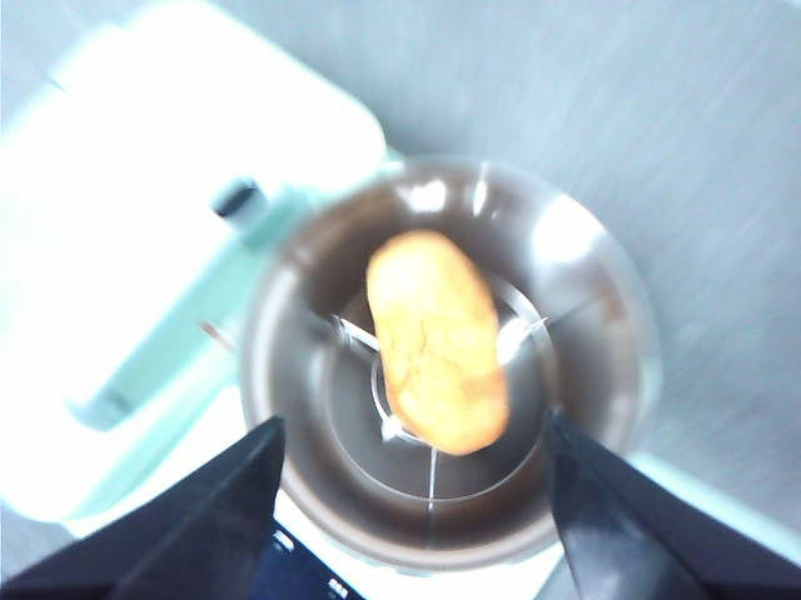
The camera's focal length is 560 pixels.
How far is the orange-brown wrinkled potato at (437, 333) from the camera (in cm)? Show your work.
Actual span ≈ 9.1 cm
Edge pixels: (416, 230), (462, 454)
Apparent span = sqrt((462 - 416)^2 + (454 - 230)^2) = 229 px
Distance from the camera = focal length * actual span / apparent span = 560 * 9.1 / 229 = 22.3 cm
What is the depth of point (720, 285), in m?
0.366
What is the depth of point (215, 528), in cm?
8.8
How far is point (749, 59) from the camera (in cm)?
41.2
